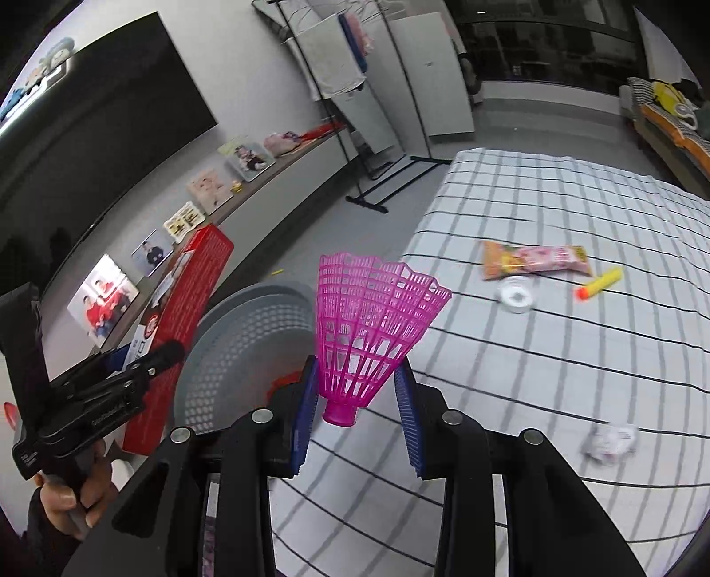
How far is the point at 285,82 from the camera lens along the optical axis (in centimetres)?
117.3

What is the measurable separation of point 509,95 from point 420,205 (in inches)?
91.87

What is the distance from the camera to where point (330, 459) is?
0.655 ft

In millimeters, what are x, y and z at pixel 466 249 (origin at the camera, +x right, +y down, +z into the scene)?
(130, -63, 302)

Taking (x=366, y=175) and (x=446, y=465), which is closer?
(x=446, y=465)

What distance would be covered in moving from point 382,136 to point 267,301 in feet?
5.452

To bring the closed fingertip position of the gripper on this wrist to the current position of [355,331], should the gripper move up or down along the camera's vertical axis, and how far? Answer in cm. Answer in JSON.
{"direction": "up", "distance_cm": 2.6}

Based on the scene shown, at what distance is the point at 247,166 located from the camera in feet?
3.595

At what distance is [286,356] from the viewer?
44.7 centimetres

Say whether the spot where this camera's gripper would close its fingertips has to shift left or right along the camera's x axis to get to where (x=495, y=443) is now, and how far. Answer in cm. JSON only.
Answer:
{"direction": "right", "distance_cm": 4.1}

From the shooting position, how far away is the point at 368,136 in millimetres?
1500

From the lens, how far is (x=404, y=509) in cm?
15.5

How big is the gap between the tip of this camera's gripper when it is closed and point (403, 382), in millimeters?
36

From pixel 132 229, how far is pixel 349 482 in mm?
1219

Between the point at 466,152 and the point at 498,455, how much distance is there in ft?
1.904

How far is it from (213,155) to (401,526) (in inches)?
55.95

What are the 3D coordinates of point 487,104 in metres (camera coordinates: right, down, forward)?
(1.413, -2.136, 2.108)

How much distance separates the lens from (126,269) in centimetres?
83.6

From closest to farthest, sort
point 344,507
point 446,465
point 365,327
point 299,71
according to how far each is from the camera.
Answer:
point 446,465
point 365,327
point 344,507
point 299,71

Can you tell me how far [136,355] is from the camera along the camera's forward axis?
0.546ft

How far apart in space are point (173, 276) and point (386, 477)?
0.785 ft

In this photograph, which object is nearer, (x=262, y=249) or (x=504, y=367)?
(x=504, y=367)

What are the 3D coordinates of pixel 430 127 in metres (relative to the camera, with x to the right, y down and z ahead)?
(0.510, -1.215, 1.552)

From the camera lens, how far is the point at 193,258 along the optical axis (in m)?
0.199

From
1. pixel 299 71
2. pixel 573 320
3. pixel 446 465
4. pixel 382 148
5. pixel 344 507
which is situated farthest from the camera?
pixel 382 148

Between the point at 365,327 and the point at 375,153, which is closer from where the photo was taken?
the point at 365,327

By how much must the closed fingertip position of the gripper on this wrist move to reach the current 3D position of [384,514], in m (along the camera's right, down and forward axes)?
(0.019, 0.119, 0.027)
